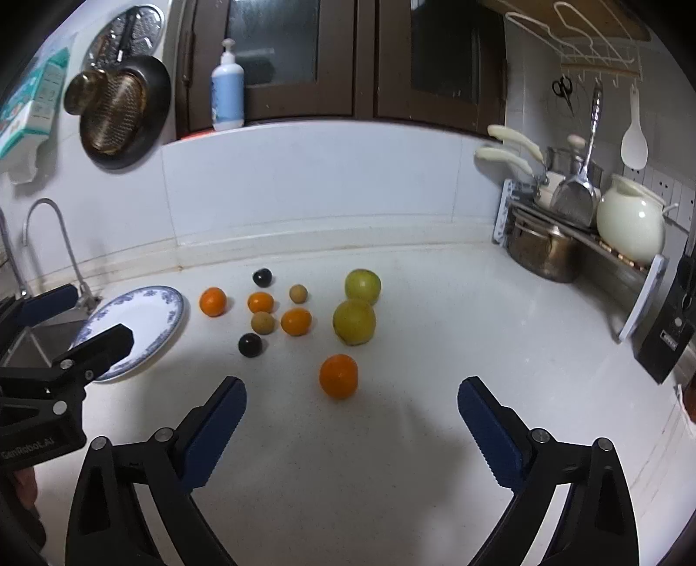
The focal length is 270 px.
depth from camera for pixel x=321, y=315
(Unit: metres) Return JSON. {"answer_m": 0.35}
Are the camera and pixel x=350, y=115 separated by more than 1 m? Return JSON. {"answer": false}
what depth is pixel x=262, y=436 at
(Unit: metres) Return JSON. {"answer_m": 0.20}
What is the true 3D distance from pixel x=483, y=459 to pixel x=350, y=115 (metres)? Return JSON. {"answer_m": 0.58}
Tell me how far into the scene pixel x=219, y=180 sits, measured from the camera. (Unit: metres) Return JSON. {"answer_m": 0.40}
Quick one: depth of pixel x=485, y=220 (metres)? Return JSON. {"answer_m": 0.57}
